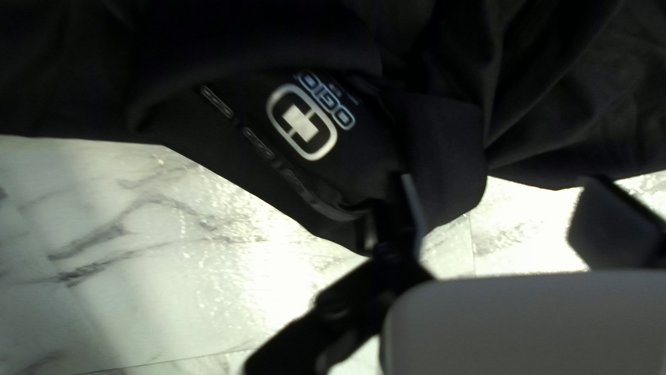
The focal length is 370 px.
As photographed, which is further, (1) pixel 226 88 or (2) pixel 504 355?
(1) pixel 226 88

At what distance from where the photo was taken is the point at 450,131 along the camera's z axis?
0.17 meters

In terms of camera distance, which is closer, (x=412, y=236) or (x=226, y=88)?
(x=412, y=236)

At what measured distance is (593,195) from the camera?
0.14m

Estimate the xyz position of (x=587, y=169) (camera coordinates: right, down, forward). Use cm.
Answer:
(14.7, -1.6, 21.8)

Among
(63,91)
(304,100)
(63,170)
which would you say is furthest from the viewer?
(63,170)

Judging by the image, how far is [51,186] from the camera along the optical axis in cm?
25.6

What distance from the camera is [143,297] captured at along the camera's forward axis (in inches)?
11.54

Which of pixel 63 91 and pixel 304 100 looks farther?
pixel 63 91

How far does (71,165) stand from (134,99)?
0.10 meters

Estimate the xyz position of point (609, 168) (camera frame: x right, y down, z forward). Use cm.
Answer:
(16.0, -1.6, 21.8)

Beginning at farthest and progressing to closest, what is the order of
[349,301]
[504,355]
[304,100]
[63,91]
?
[63,91], [304,100], [349,301], [504,355]

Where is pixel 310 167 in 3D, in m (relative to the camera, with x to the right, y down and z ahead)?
(-0.012, -0.015, 0.189)

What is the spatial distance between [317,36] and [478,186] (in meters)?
0.10

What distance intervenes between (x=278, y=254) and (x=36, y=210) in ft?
0.57

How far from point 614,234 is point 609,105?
0.10 m

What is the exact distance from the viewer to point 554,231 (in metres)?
0.26

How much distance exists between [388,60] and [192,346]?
271 mm

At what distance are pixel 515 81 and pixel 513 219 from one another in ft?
0.34

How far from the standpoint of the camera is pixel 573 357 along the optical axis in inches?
2.42

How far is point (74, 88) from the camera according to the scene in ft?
0.73

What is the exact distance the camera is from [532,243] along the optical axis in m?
0.26

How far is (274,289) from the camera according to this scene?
28.5 centimetres
